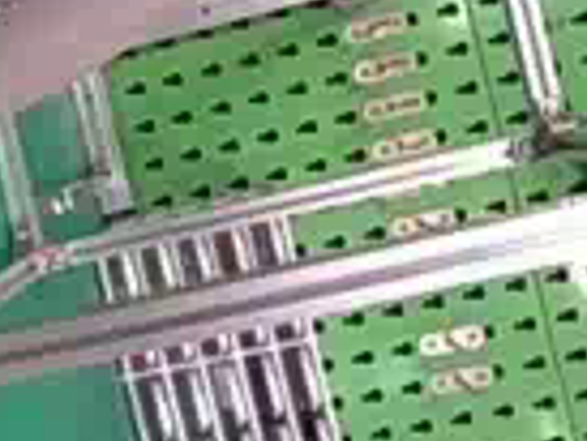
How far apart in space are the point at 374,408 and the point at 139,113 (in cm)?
48.1

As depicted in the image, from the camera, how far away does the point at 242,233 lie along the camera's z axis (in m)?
1.043

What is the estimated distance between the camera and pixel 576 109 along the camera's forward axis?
121.3cm

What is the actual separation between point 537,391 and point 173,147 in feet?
1.782

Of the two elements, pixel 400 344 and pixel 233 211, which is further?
pixel 400 344

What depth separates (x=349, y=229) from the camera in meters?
1.213

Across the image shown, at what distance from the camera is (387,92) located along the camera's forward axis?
3.939 feet

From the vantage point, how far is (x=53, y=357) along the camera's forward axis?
0.371m

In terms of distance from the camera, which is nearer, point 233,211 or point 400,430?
point 233,211

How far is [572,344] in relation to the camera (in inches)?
48.92

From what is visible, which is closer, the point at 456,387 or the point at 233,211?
the point at 233,211

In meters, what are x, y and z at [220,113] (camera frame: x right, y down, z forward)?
(-0.097, -0.138, 1.193)

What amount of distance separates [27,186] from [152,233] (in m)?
0.115

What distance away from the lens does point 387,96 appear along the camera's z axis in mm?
1201

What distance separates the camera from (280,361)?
42.01 inches

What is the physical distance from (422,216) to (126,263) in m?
0.386

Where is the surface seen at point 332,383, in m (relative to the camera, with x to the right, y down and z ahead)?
(0.041, 0.206, 1.232)

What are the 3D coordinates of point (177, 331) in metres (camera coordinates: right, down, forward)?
(-0.047, 0.044, 0.373)

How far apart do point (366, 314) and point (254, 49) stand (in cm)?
36.5

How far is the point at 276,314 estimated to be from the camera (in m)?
0.374

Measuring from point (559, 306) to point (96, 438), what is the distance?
2.045 ft
